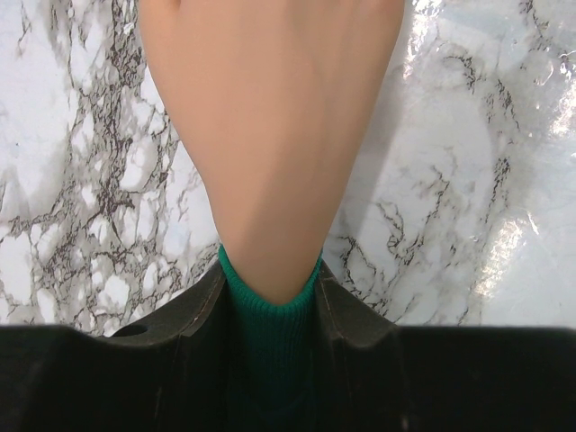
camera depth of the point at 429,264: 18.0 centimeters
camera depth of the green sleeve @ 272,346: 11.1 centimeters
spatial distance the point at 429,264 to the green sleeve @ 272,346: 10.5 centimeters
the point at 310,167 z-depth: 11.0 centimeters
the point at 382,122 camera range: 17.8 centimeters
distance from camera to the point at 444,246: 17.7 centimeters
